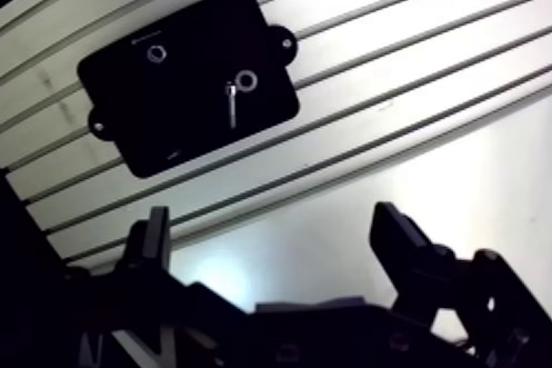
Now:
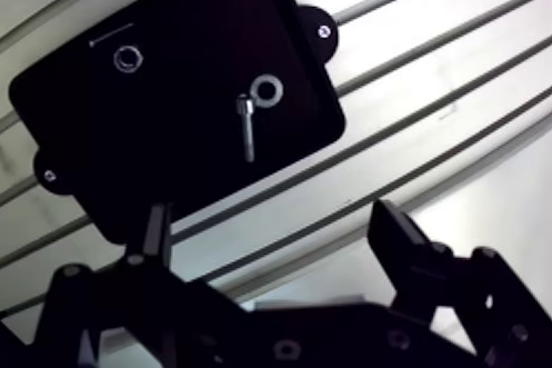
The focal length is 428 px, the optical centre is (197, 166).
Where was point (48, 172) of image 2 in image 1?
[98, 124]
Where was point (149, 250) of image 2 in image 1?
on the gripper
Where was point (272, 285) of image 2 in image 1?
[247, 221]
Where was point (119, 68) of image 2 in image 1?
[150, 59]
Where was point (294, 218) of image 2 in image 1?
[265, 172]
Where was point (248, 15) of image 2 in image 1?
[235, 30]
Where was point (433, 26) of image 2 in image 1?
[373, 42]
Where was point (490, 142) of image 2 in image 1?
[424, 133]
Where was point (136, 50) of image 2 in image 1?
[162, 48]
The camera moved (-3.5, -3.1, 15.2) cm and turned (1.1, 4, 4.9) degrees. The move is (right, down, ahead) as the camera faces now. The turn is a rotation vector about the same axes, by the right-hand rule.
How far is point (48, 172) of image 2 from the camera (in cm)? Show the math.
Same point in image 1: (98, 124)
Lens distortion: too large to triangulate
Estimated depth ≈ 30.2 cm
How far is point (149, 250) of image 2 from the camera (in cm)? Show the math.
Same point in image 1: it moves with the camera, so can't triangulate
Estimated depth ≈ 13.3 cm
